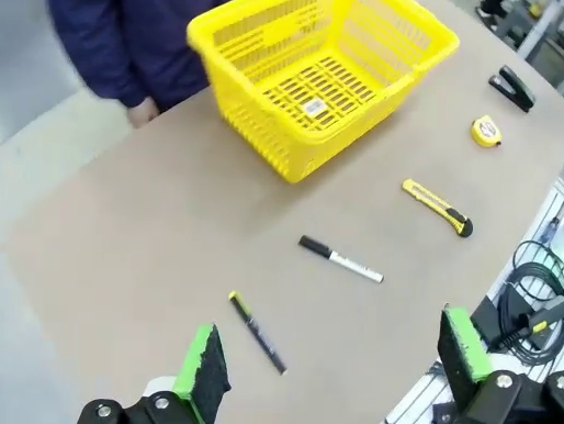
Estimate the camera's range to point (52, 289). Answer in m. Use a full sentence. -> The depth of point (52, 289) is 0.514 meters.
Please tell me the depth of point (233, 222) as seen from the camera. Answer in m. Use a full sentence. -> Point (233, 222) has a depth from the camera of 0.590 meters.
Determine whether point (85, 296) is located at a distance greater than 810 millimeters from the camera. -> no
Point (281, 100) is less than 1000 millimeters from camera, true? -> yes
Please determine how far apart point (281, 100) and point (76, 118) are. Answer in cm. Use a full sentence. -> A string stretched from point (281, 100) to point (76, 118) would measure 139.2 centimeters.
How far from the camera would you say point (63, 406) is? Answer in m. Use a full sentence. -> The estimated depth of point (63, 406) from the camera is 1.167 meters.
